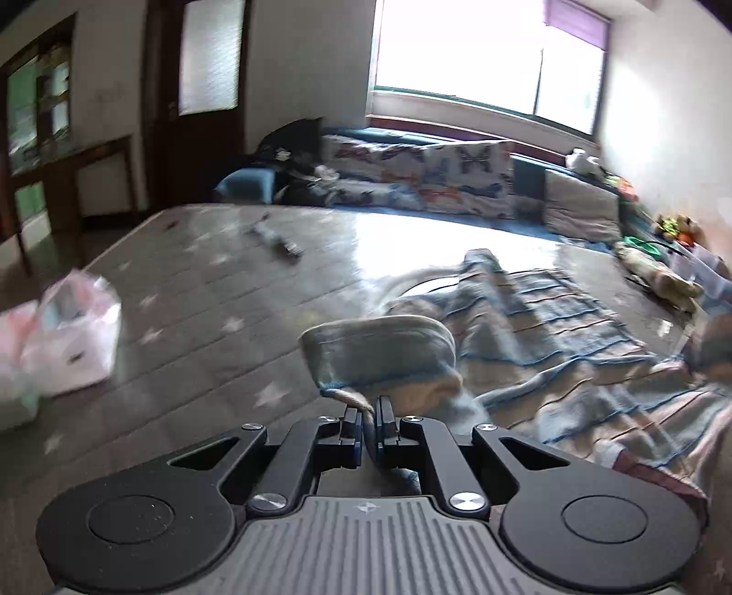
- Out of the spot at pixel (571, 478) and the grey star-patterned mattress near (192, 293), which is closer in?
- the spot at pixel (571, 478)
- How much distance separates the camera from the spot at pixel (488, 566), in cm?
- 4.3 cm
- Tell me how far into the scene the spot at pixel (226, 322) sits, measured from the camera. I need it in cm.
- 31.2 cm
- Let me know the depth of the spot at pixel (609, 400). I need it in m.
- 0.243 m
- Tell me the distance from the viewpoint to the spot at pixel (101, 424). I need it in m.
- 0.194 m
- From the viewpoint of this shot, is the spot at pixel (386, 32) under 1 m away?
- no
